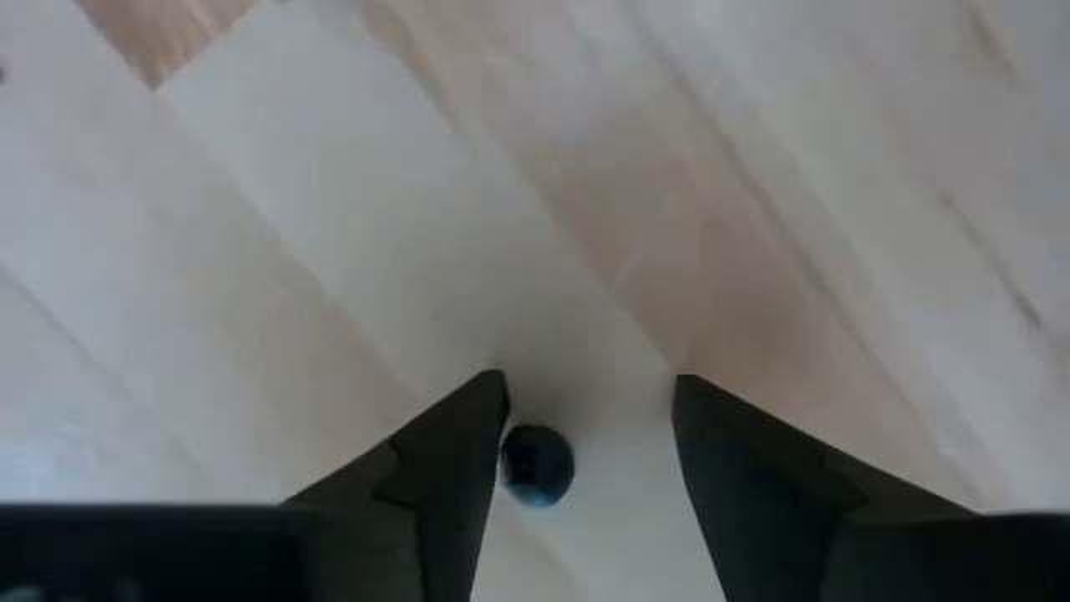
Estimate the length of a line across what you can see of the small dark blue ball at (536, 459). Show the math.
Actual span ≈ 1.6 cm
Opposite edges: (536, 425), (536, 505)
Apparent span = 505 - 425 = 80 px
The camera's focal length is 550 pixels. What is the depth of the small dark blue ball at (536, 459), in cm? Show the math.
Distance = focal length · actual span / apparent span = 550 · 1.6 / 80 = 11.0 cm
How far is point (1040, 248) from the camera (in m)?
0.108
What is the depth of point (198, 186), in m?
0.099
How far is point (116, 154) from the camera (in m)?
0.097
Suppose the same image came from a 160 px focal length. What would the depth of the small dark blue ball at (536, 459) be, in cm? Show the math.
Distance = focal length · actual span / apparent span = 160 · 1.6 / 80 = 3.2 cm
